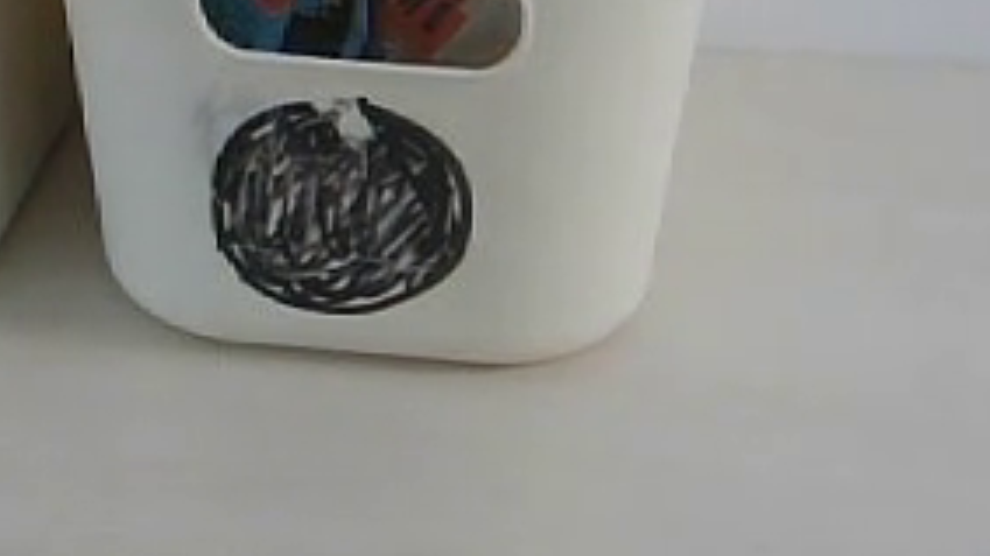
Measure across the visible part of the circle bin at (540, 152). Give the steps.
Actual size ≈ 15.6 cm
Edge pixels: (71, 3), (701, 3)
Size in pixels = 701 − 71 = 630 px
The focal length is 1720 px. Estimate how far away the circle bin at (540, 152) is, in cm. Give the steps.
Depth = focal length × actual size ÷ size in pixels = 1720 × 15.6 ÷ 630 = 42.6 cm
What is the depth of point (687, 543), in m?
0.422
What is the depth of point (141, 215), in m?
0.458
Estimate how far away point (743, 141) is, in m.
0.601
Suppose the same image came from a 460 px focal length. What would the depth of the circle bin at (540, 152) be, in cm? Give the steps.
Depth = focal length × actual size ÷ size in pixels = 460 × 15.6 ÷ 630 = 11.4 cm
